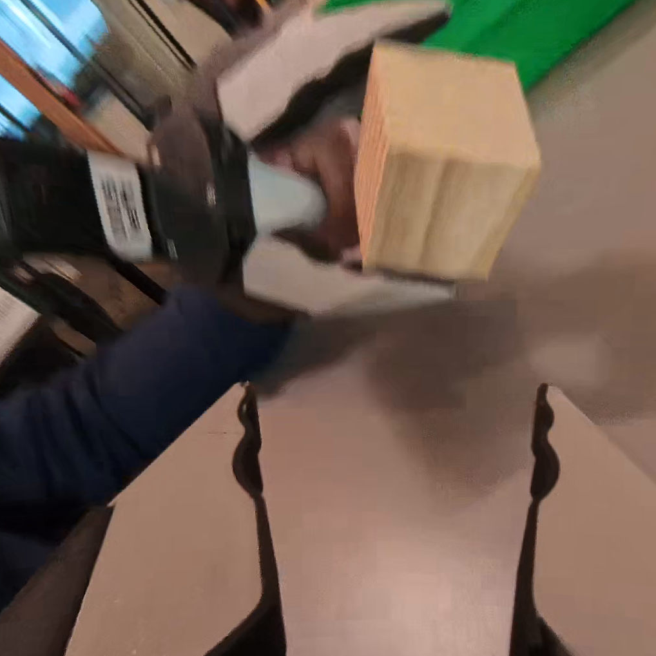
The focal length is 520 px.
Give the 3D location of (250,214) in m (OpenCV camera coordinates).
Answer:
(-0.032, -0.047, 0.261)

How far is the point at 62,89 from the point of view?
560.4 centimetres

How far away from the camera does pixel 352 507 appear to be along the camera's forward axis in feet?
0.851

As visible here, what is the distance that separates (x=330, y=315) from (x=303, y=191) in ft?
0.487

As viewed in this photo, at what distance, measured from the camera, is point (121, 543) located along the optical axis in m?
0.082

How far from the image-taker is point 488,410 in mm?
243

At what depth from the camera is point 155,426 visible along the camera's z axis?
425 millimetres

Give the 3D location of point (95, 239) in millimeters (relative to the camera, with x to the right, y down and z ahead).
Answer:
(-96, -32, 249)

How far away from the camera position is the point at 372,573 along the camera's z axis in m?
0.223

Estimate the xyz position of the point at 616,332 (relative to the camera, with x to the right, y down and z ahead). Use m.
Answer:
(0.131, 0.004, 0.224)

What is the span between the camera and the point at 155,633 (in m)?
0.065

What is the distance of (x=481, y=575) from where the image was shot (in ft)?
0.615

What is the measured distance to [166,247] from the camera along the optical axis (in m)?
0.287
